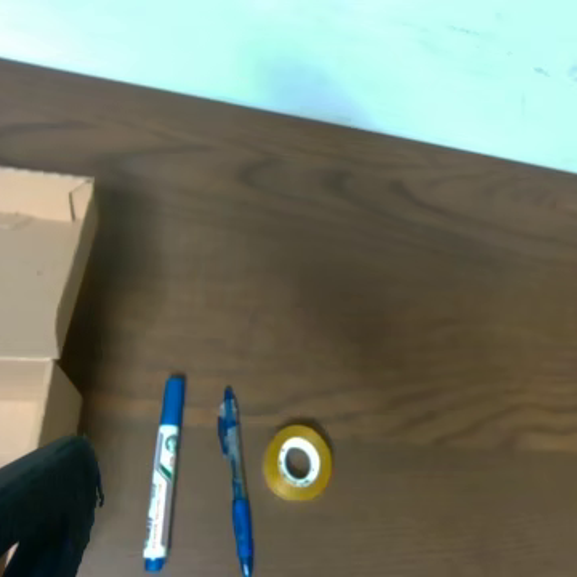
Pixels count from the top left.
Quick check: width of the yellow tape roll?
Approx. 5.5 centimeters

